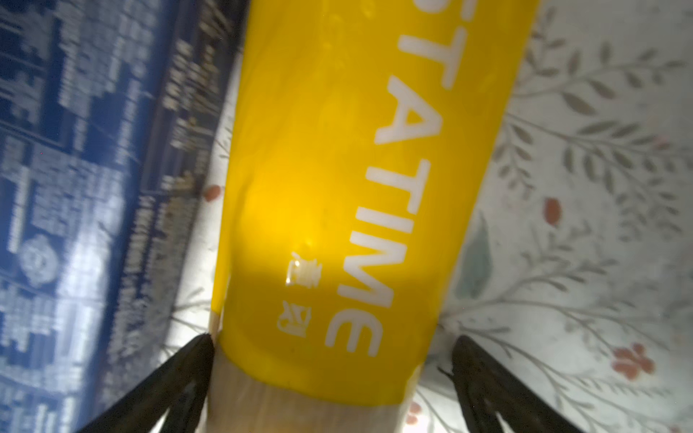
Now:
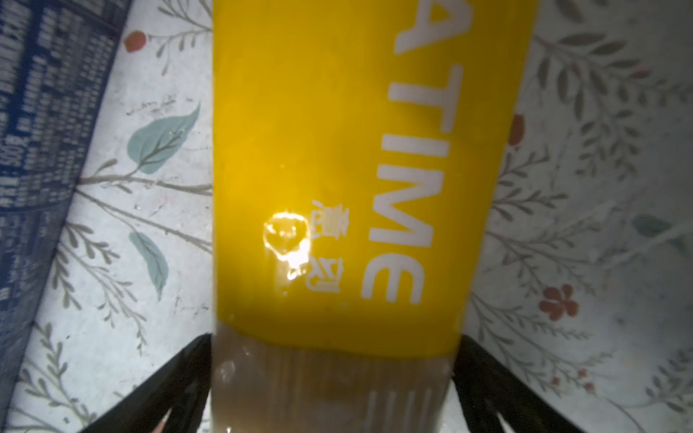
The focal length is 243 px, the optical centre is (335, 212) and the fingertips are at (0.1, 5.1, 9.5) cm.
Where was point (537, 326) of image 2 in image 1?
[615, 387]
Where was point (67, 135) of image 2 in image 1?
[167, 281]
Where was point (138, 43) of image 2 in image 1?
[214, 193]
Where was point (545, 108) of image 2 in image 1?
[577, 188]
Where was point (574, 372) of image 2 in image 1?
[666, 430]
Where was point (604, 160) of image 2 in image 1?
[646, 224]
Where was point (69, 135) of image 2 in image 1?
[169, 280]
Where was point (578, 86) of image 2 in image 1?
[604, 165]
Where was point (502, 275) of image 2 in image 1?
[567, 342]
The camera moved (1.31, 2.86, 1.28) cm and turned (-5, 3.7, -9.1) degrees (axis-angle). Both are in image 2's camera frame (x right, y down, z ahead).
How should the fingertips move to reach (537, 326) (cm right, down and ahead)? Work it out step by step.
In image 1: (615, 387)
Lens distortion: small
With the camera's turn undone = (615, 387) rotated by (5, -3.7, 9.1) degrees = (541, 382)
Shift in y = 382 - 326 = 56 px
Pixels from centre = 382 - 212 = 170 px
Depth = (focal length * move down - pixels from centre * move ahead) / shift = (243 * 2.86 - 170 * 1.28) / 56 = (694.98 - 217.6) / 56 = 477.38 / 56 = 8.5 cm
Right of the camera ~ 7.1 cm
Down from the camera ~ 3.7 cm
From the fingertips = (right, down, depth) - fingertips = (7.1, 3.7, 8.5) - (0.1, 5.1, 9.5) = (7.0, -1.4, -1.0) cm
Between the fingers? no
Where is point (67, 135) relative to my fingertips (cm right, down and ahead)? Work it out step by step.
In image 1: (167, 281)
Lens distortion: small, but non-square pixels can throw off triangulation
Depth ~ 7.7 cm
Right of the camera ~ -8.6 cm
Down from the camera ~ -2.3 cm
From the fingertips = (right, down, depth) - fingertips = (-8.6, -2.3, 7.7) - (0.1, 5.1, 9.5) = (-8.7, -7.4, -1.8) cm
Between the fingers? no
